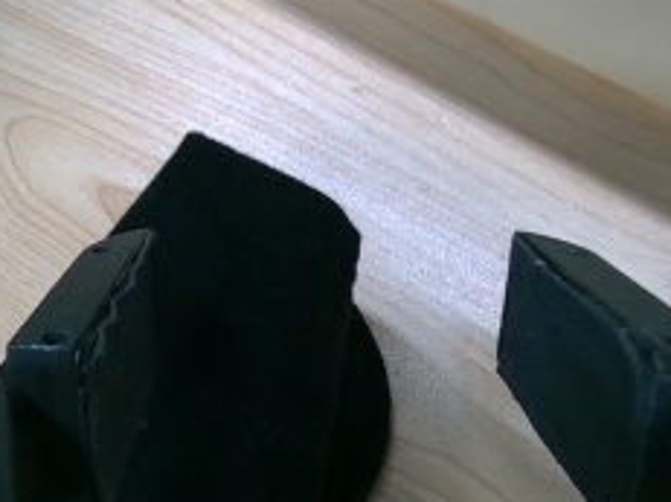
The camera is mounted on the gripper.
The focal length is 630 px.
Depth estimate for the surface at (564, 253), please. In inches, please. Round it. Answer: 4 inches.
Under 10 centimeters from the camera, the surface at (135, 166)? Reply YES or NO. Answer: NO.
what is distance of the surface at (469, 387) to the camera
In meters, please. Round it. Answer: 0.15 meters.
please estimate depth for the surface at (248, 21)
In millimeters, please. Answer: 180 millimeters.
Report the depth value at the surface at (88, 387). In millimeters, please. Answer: 66 millimeters.
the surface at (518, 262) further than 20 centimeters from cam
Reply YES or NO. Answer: NO.
